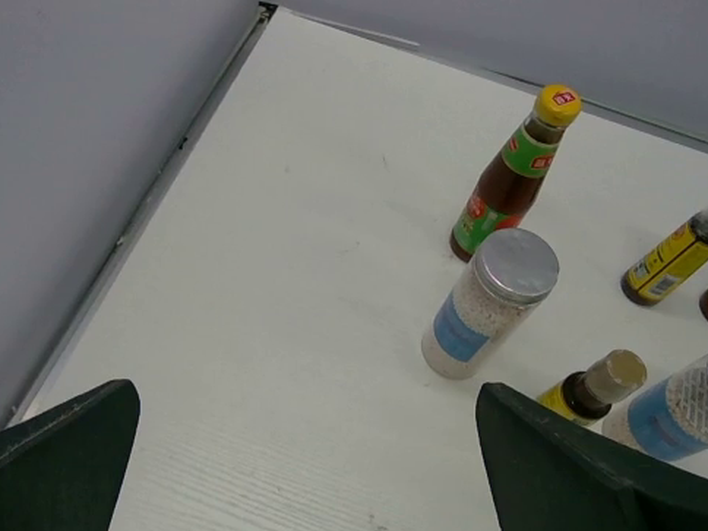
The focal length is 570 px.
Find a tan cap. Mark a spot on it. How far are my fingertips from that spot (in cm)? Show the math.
Where the fingertips would meet: at (306, 390), depth ~ 14.9 cm
Tan cap: at (619, 373), depth ~ 35.3 cm
Forward = object depth - fingertip depth = 35.3 - 14.9 = 20.4 cm
Right of the fingertips ~ 18.7 cm
Down from the fingertips ~ 1.3 cm
Distance = sqrt(forward**2 + right**2 + down**2) = sqrt(20.4**2 + 18.7**2 + 1.3**2) = 27.7 cm
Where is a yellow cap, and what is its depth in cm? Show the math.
Pixel: (558, 107)
Edges: (538, 95), (577, 115)
Span in the image = sqrt((577 - 538)**2 + (115 - 95)**2) = 44 px
True span ~ 3.1 cm
Depth = focal length * true span / span in the image = 570 * 3.1 / 44 = 40.2 cm
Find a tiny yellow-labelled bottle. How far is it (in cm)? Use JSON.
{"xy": [691, 246], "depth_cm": 49.4}
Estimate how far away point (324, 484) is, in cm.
44.6
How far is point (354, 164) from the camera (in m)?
0.605
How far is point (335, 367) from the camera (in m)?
0.494
